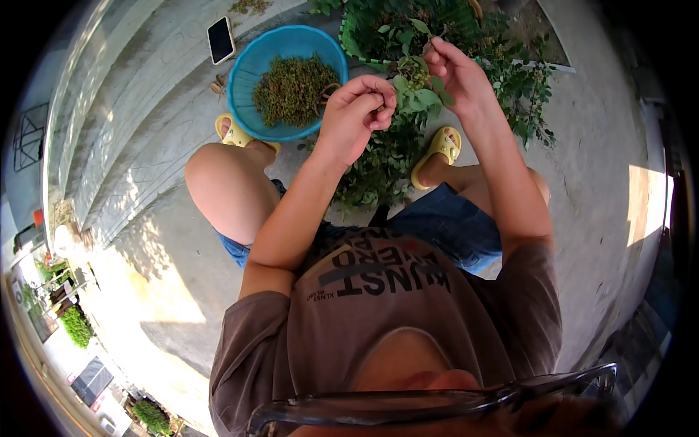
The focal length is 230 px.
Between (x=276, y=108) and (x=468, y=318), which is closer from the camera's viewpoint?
(x=468, y=318)

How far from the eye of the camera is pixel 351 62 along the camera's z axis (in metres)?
0.511

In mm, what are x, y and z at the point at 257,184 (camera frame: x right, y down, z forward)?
(-149, -75, 358)

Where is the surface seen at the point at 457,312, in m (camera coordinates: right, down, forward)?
(0.132, 0.099, 0.227)

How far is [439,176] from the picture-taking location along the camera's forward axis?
63.0 centimetres

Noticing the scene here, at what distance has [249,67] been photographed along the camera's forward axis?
0.501m

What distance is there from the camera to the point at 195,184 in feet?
0.960

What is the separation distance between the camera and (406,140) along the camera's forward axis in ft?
2.272

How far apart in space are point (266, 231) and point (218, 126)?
52.5cm

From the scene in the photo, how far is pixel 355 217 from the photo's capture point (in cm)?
85.3

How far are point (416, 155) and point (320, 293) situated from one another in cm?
63.6

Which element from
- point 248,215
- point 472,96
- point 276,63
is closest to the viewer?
point 472,96

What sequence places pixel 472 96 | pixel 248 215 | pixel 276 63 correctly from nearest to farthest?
pixel 472 96 → pixel 248 215 → pixel 276 63

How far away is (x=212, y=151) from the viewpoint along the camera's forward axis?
0.294 m

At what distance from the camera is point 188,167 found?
280 millimetres

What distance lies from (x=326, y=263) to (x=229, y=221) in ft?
0.591

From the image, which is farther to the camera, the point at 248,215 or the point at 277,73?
the point at 277,73

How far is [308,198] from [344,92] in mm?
144

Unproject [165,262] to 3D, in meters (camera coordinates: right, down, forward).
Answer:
(-1.190, 0.229, 1.133)

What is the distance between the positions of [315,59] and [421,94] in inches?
18.85

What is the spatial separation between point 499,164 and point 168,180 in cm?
112.8

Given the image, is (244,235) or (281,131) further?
(281,131)

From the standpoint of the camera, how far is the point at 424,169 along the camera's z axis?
71.5cm
